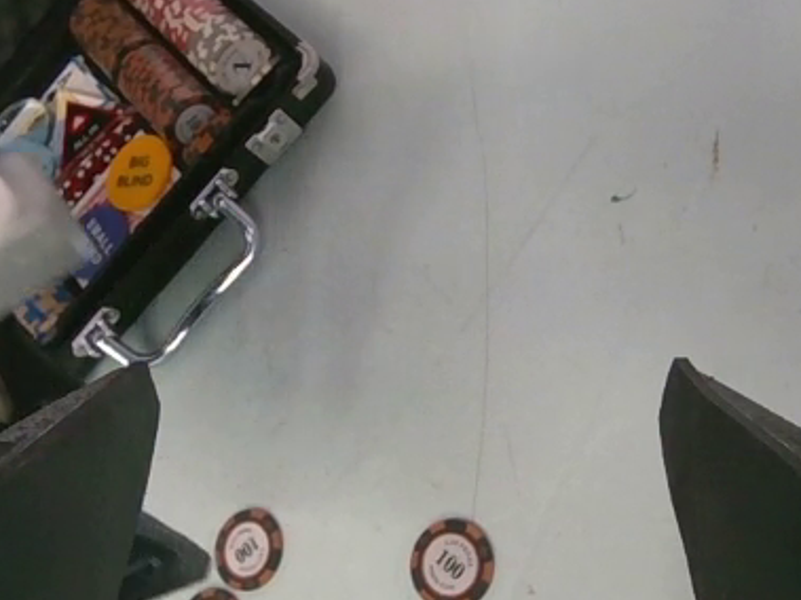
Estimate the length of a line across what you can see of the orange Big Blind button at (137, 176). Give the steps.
Physical span ≈ 4.9 cm
Edge pixels: (110, 203), (167, 147)
Span in the image = √((167 - 110)² + (203 - 147)²) = 80 px
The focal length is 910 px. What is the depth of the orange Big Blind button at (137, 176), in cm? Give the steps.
Distance from the camera = focal length × physical span / span in the image = 910 × 4.9 / 80 = 55.7 cm
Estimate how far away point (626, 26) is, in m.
0.460
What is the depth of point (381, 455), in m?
0.443
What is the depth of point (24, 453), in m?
0.102
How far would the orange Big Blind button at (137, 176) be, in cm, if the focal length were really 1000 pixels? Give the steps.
Distance from the camera = focal length × physical span / span in the image = 1000 × 4.9 / 80 = 61.2 cm
